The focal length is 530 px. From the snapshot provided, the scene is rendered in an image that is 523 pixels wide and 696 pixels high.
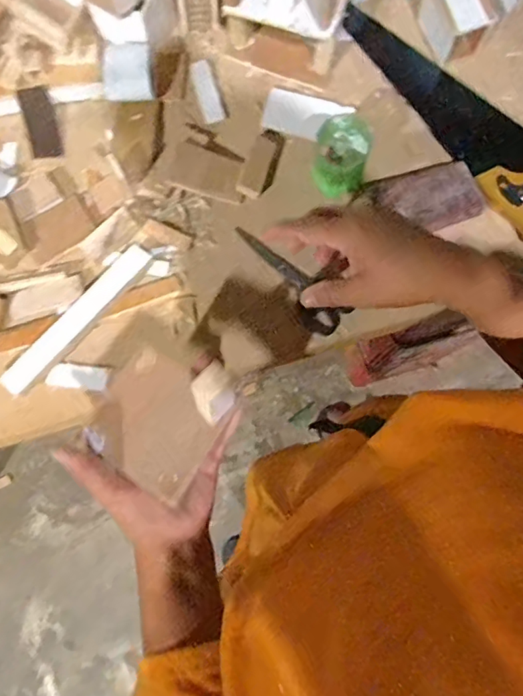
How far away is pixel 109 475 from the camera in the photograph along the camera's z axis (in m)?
0.42

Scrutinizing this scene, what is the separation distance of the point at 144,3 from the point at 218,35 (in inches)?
3.65

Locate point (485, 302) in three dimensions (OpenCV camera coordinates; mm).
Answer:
(169, -34, 395)

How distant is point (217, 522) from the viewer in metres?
1.33

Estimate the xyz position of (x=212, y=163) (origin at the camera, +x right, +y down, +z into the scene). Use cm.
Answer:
(-5.6, -21.0, 59.7)

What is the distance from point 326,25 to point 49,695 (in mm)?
1567

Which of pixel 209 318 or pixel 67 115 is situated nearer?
pixel 209 318

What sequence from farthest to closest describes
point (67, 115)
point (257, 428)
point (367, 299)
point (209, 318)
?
point (257, 428) → point (67, 115) → point (209, 318) → point (367, 299)

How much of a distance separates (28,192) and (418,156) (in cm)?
44.6

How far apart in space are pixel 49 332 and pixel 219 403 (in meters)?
0.24

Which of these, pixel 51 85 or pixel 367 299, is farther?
pixel 51 85

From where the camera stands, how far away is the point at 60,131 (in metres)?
0.63

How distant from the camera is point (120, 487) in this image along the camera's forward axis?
16.46 inches

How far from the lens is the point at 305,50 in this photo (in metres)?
0.63

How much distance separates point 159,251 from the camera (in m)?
0.58

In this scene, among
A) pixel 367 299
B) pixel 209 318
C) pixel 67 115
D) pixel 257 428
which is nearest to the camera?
pixel 367 299

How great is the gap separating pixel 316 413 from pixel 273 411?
11.9 centimetres

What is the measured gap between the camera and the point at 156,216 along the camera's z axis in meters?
0.60

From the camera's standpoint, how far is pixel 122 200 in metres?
0.60

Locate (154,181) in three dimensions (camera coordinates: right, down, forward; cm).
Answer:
(-12.0, -18.7, 58.8)

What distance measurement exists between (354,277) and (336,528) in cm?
18.7

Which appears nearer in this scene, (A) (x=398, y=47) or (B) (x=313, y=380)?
(A) (x=398, y=47)

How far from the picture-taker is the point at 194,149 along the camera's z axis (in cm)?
59.6
